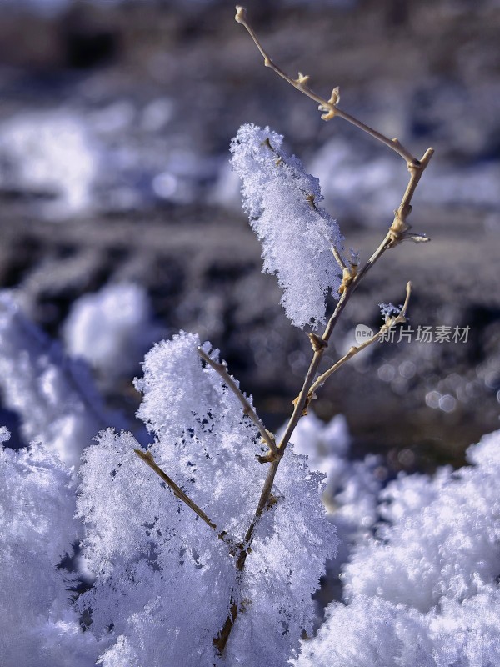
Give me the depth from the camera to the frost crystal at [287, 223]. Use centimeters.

23.0

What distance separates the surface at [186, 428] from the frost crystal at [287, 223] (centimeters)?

5.0

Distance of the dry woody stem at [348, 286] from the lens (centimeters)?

22.8

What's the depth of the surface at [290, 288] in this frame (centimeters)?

23.3

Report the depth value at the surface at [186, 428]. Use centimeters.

24.2

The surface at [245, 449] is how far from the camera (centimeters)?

24.3

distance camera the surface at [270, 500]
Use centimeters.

23.7

